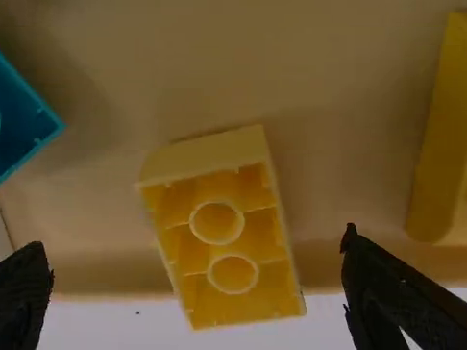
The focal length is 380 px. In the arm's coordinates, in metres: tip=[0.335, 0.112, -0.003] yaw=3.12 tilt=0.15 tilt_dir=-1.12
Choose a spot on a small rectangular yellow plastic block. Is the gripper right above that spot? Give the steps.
Small rectangular yellow plastic block: at (208, 188)
Going straight down, the gripper lands at: (196, 251)
Offset right in the image ~ 0.003 m
Offset up in the image ~ 0.019 m
Image right, in the arm's axes = (cos(yaw), sin(yaw)) = (cos(3.12), sin(3.12)) = (-1.000, 0.022)
Image up, in the arm's axes = (-sin(yaw), cos(yaw)) = (-0.022, -1.000)
Move = offset right * image right + offset up * image up = 0.003 * (-1.000, 0.022) + 0.019 * (-0.022, -1.000) = (-0.003, -0.019) m
Goal = tip + move = (0.335, 0.112) + (-0.003, -0.019) = (0.332, 0.093) m
Length of the move = sqrt((-0.003)**2 + (-0.019)**2) = 0.019 m
Lined up (within 0.02 m)? 0.019 < 0.02, so yes
